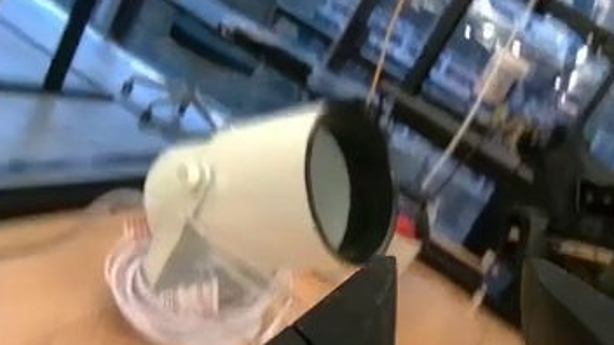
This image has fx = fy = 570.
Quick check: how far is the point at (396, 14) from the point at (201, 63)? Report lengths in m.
Approx. 1.27 meters.
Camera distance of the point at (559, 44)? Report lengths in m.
Approx. 2.94 meters.
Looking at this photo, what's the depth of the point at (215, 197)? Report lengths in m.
Approx. 0.37 meters.
